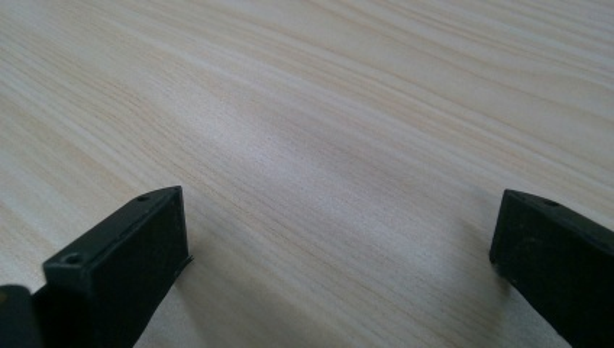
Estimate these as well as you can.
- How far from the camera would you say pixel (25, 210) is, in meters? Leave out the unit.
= 0.104
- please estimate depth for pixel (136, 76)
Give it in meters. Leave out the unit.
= 0.130
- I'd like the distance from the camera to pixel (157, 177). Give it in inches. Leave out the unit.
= 4.3
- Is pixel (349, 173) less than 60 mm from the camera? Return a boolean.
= false
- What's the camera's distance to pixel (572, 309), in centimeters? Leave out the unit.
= 6.3
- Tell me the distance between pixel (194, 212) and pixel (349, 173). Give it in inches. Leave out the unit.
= 2.1
